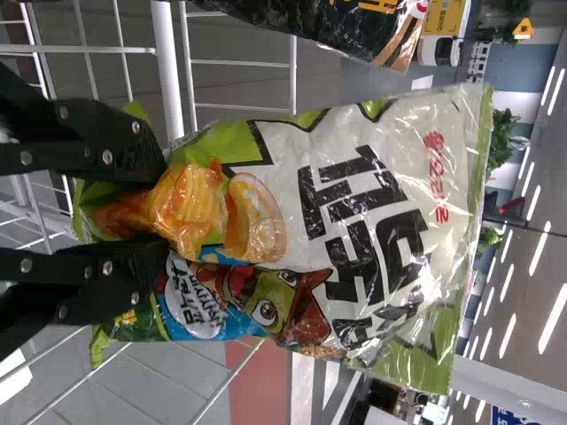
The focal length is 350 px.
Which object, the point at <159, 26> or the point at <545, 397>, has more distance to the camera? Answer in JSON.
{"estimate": "point at <159, 26>"}
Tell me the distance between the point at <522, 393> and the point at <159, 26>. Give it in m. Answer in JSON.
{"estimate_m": 0.316}
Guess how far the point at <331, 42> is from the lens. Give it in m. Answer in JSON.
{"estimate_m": 0.162}
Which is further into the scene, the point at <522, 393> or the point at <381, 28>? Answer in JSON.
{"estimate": "point at <522, 393>"}
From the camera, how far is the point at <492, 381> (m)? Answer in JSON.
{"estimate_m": 0.205}
